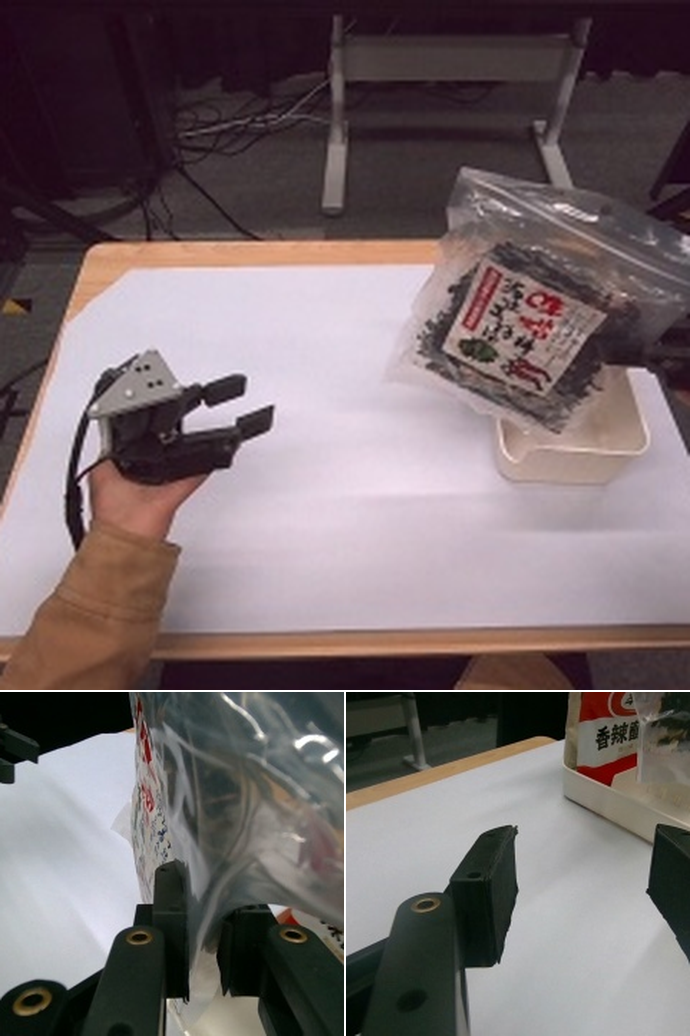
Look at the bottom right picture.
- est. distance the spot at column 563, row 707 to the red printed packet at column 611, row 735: 97.3 cm
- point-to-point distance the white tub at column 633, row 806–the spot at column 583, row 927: 17.2 cm
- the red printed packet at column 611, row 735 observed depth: 37.8 cm
